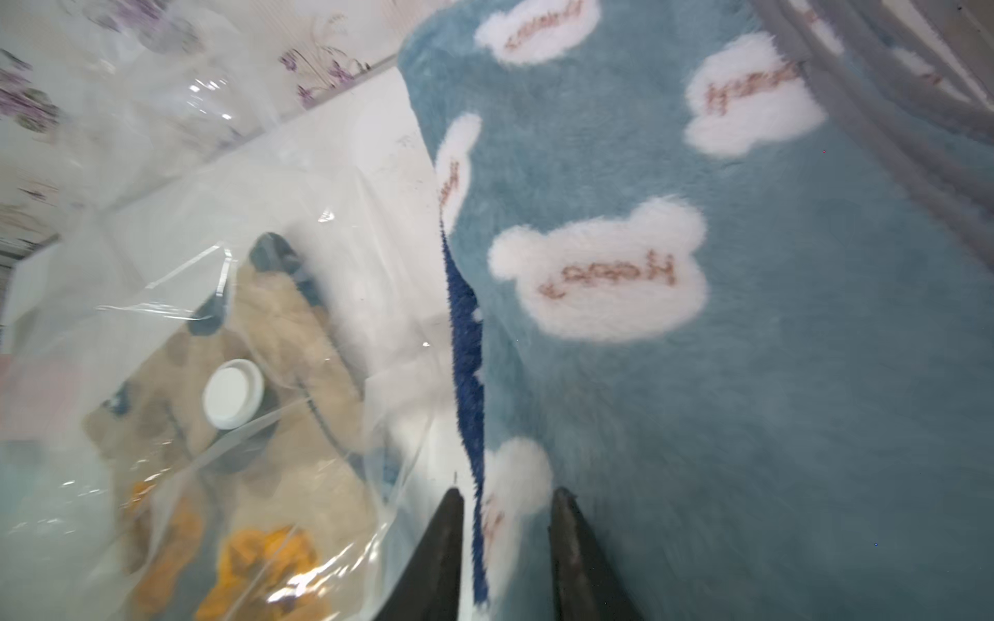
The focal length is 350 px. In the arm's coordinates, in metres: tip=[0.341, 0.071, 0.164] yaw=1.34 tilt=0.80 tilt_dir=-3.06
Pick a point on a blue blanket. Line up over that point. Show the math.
Blue blanket: at (753, 377)
Where the gripper would land: (511, 499)
Offset right in the picture ~ 0.066 m
Offset up in the picture ~ 0.032 m
Picture right, in the arm's axes = (cos(yaw), sin(yaw)) = (cos(1.34), sin(1.34)) = (0.229, 0.973)
Picture up, in the arm's axes = (-sin(yaw), cos(yaw)) = (-0.973, 0.229)
Move = offset right * picture right + offset up * picture up = 0.066 * (0.229, 0.973) + 0.032 * (-0.973, 0.229) = (-0.016, 0.072) m
Goal = tip + move = (0.341, 0.071) + (-0.016, 0.072) = (0.325, 0.143) m
Length of the move = sqrt((-0.016)**2 + 0.072**2) = 0.074 m
Lined up already (within 0.02 m)? 0.074 >= 0.02, so no
